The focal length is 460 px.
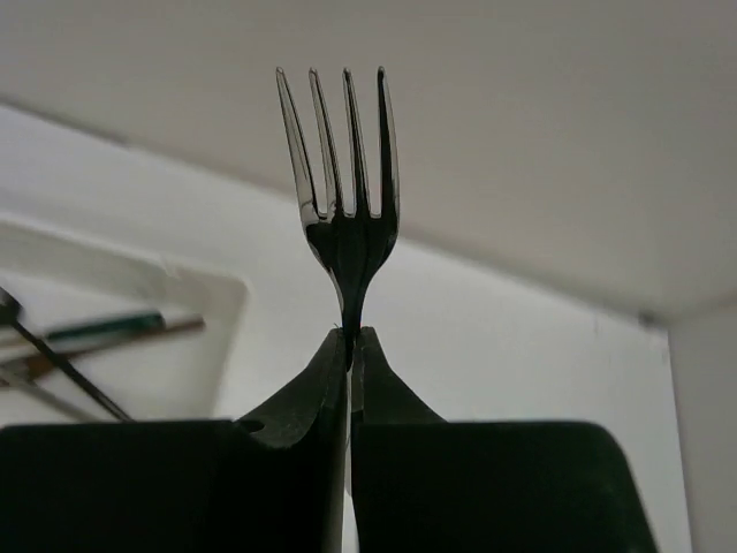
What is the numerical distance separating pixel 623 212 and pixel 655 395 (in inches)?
8.80

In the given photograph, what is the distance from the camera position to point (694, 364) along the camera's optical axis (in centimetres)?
52.1

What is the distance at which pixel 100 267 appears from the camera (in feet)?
1.162

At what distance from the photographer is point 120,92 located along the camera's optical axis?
1.273 ft

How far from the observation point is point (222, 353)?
1.262ft

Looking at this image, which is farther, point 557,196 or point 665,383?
point 665,383

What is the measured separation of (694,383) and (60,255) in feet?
2.111

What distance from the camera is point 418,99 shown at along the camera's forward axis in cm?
34.1

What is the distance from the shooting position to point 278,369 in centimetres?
39.7

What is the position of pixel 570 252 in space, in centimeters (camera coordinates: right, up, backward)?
(22.0, 3.0, -50.0)

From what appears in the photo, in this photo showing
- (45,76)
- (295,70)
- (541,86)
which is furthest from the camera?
(45,76)

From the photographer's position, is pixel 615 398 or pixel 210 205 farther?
pixel 615 398

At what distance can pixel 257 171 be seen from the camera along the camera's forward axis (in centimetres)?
45.7

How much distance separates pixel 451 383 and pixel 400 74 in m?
0.277

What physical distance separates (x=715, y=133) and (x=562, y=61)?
0.131 m

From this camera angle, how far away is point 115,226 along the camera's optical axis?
0.403 m

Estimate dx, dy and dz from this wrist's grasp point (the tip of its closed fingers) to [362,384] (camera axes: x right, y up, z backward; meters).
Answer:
(0.003, -0.003, 0.054)

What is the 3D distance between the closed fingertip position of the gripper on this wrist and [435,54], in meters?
0.235

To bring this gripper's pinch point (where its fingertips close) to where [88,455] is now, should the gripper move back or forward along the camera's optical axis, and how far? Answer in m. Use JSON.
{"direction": "back", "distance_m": 0.117}

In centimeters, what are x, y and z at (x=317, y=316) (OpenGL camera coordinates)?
(-5.0, -3.4, -42.4)

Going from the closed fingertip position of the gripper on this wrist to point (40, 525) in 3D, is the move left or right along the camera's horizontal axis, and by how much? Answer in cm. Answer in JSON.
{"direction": "left", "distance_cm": 1.6}

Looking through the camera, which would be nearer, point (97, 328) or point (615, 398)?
point (97, 328)

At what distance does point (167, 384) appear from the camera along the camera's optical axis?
361 millimetres

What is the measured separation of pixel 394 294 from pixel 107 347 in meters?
0.255

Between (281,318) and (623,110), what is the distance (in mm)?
317

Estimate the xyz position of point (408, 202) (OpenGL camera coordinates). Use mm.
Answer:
(38, 79, -466)

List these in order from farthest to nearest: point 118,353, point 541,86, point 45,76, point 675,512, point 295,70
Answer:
1. point 675,512
2. point 45,76
3. point 118,353
4. point 295,70
5. point 541,86
